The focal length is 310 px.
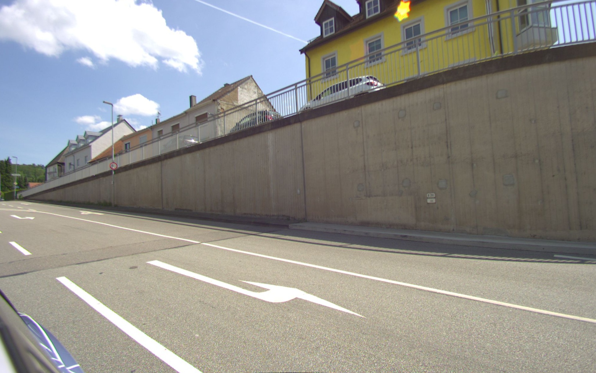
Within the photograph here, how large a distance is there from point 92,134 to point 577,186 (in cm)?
6107

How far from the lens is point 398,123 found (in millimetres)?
9784

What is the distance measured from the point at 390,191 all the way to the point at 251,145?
273 inches

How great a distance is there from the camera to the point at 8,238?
10.1 meters

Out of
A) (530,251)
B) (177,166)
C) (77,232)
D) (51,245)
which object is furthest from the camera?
(177,166)

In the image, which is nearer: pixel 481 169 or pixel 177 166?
pixel 481 169

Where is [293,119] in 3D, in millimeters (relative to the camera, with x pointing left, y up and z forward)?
(-2, 2590, 12468)

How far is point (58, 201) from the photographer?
37884 millimetres

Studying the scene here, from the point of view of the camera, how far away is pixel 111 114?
83.2 feet

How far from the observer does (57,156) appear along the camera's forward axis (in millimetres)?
65903

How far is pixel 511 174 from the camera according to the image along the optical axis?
26.5 feet

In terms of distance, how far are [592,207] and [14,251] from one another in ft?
47.1

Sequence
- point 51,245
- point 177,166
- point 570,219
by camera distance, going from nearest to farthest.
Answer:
1. point 570,219
2. point 51,245
3. point 177,166

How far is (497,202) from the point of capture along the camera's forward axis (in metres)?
8.17

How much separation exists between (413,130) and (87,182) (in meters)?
31.6

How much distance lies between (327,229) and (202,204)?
906 cm

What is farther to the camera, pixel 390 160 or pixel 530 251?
pixel 390 160

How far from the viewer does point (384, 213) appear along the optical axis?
10.0 meters

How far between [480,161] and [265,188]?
8.19 m

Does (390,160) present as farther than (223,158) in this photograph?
No

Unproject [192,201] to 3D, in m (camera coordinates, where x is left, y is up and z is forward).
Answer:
(5.70, -0.89, 17.57)

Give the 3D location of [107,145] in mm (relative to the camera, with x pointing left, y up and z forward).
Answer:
(31339, 6478, 52150)

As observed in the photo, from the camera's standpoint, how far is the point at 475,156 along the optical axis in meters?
8.44
